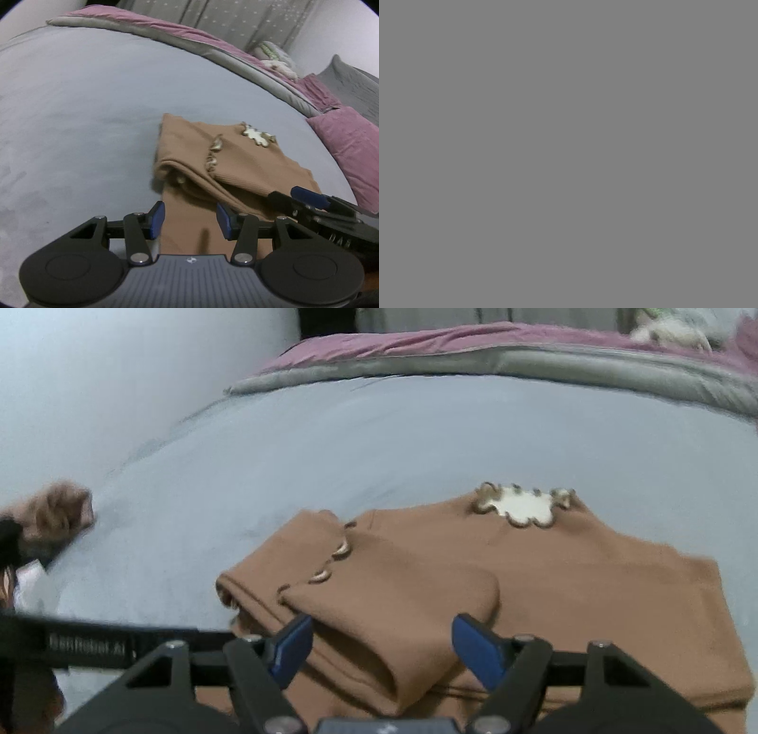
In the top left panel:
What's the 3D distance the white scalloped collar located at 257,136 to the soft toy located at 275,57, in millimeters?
Around 1706 mm.
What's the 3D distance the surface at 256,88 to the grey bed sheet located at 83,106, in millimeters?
Around 763 mm.
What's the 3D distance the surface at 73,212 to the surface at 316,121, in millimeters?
Around 1072 mm.
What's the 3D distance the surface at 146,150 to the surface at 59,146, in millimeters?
Around 126 mm.
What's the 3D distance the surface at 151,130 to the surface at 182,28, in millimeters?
Around 792 mm.
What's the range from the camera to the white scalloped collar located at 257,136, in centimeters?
That's 38.4 cm.
